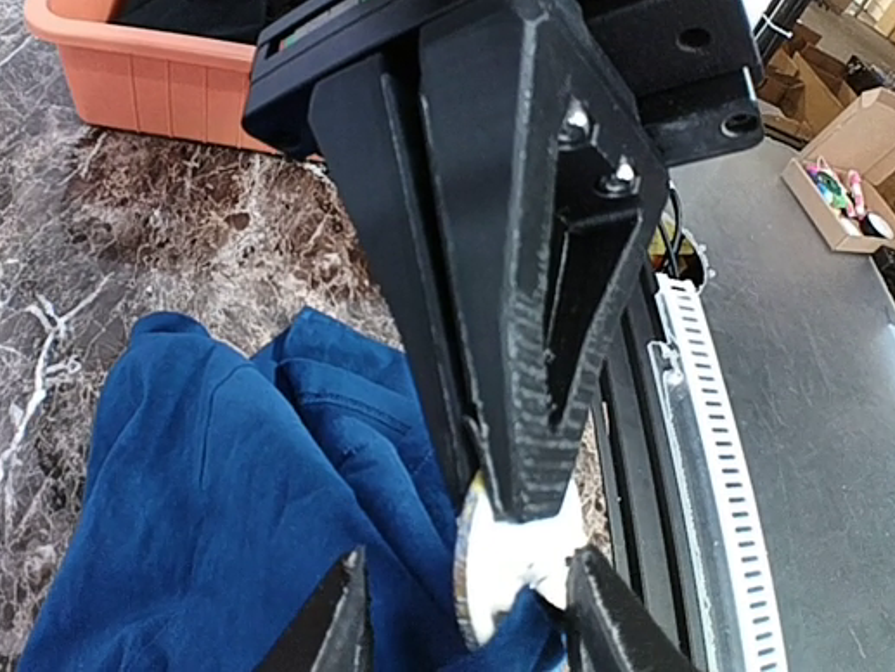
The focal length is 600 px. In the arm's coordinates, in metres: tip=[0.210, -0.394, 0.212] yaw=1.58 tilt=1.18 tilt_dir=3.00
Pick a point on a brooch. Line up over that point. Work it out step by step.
Brooch: pixel (513, 565)
Where the gripper would land: (470, 573)
Gap right in the image ≈ 0.003 m
Gap up in the image ≈ -0.001 m
Image right, in the arm's axes = (cos(yaw), sin(yaw)) = (cos(1.58), sin(1.58)) = (-0.009, 1.000)
Image up, in the arm's axes = (-sin(yaw), cos(yaw)) = (-1.000, -0.009)
Move = gap right × image right + gap up × image up = 0.003 × (-0.009, 1.000) + (-0.001) × (-1.000, -0.009) = (0.001, 0.003) m
Goal = tip + move = (0.210, -0.394) + (0.001, 0.003) = (0.211, -0.391) m
Length of the move = √(0.001² + 0.003²) = 0.003 m
Already lined up (within 0.02 m)? 0.003 < 0.02, so yes
